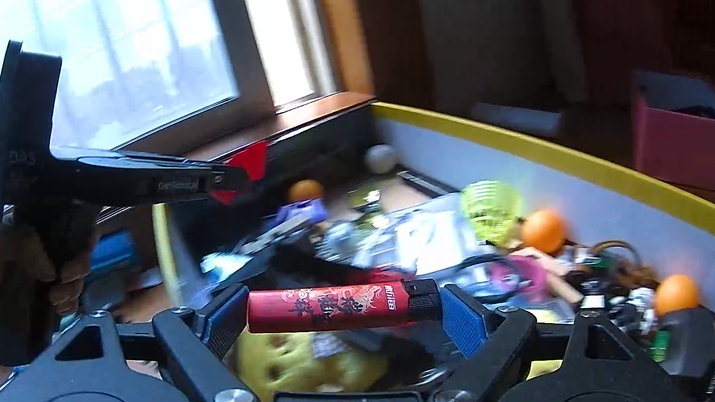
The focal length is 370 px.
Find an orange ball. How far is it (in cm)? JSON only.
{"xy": [542, 230], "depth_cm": 30.6}
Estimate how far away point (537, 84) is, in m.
0.69
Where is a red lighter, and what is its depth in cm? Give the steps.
Pixel: (383, 303)
Edge pixels: (342, 286), (345, 329)
Apparent size = √((345 - 342)² + (329 - 286)²) = 43 px
Physical size ≈ 1.6 cm
Depth = focal length × physical size / apparent size = 370 × 1.6 / 43 = 13.8 cm
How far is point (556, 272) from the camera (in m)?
0.26
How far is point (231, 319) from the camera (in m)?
0.11
